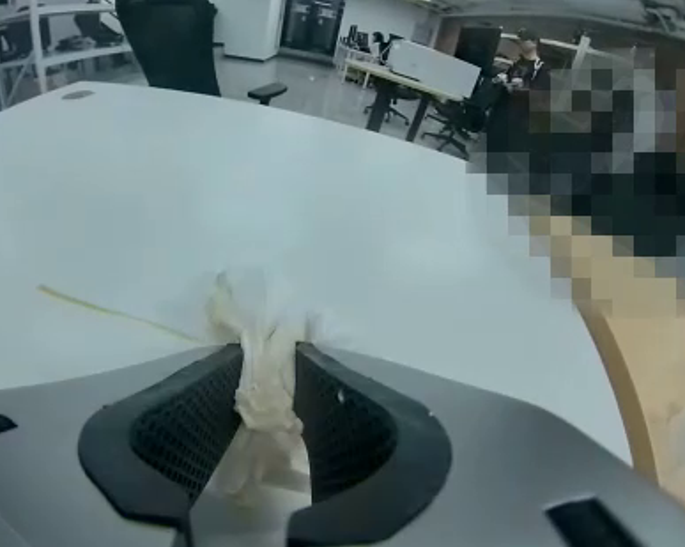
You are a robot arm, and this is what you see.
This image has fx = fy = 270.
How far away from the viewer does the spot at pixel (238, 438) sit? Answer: The depth is 10.4 centimeters.
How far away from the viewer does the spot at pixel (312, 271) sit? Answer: The depth is 17.2 centimeters.
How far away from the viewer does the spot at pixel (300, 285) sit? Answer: The depth is 16.1 centimeters.
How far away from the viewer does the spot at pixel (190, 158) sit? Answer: The depth is 21.0 centimeters.
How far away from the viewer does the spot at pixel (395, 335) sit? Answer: The depth is 16.1 centimeters.
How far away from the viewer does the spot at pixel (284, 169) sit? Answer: The depth is 24.3 centimeters.
